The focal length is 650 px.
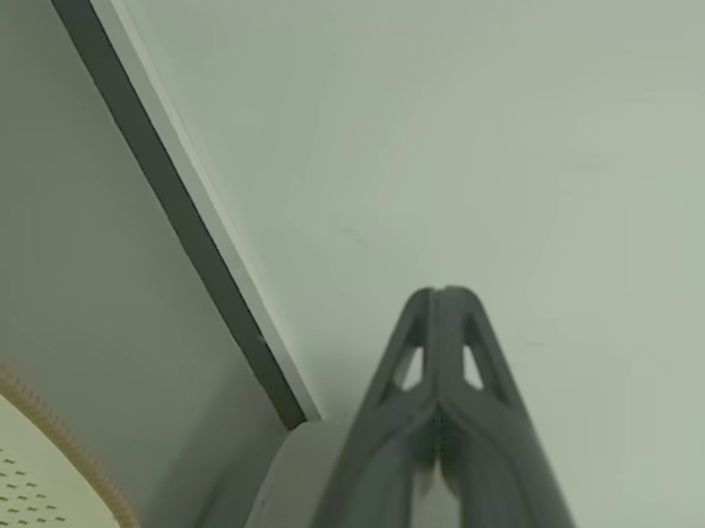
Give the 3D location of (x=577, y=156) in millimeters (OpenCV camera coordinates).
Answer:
(217, -104, 586)

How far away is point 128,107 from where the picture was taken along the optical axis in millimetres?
648

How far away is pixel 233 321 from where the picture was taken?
763 mm

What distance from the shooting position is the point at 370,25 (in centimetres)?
57.3

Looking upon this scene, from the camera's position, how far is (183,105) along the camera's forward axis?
25.56 inches

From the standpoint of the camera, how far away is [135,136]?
2.161 ft

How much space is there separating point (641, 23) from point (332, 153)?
12.13 inches

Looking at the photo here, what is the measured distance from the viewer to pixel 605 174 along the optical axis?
0.581m

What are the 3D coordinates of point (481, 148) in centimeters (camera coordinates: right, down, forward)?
(12.9, -11.4, 61.3)

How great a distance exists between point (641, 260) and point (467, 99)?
0.766 feet

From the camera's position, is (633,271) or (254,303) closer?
(633,271)

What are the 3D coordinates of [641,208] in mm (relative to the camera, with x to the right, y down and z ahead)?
(278, -54, 580)

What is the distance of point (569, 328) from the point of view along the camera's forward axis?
0.667 metres

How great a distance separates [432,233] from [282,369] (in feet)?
0.883

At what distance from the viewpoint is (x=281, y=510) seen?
679 mm

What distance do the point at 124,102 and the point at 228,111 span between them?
0.326 feet

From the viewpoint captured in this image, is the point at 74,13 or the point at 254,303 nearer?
the point at 74,13

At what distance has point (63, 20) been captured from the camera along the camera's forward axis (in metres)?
0.608

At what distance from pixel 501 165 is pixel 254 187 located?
256 mm

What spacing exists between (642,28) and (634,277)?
9.33 inches
